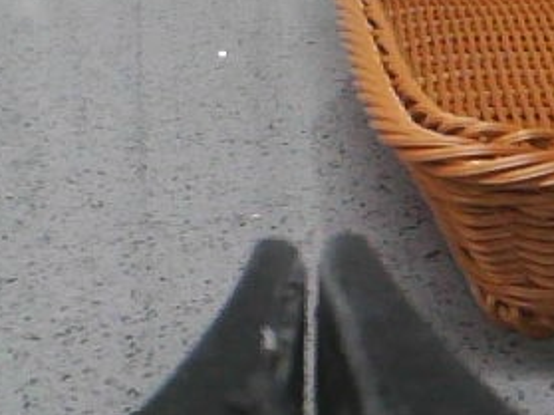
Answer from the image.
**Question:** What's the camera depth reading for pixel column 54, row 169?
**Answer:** About 36.4cm

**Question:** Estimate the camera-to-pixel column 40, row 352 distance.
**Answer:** About 27.1cm

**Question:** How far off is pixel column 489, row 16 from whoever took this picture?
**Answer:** About 46.6cm

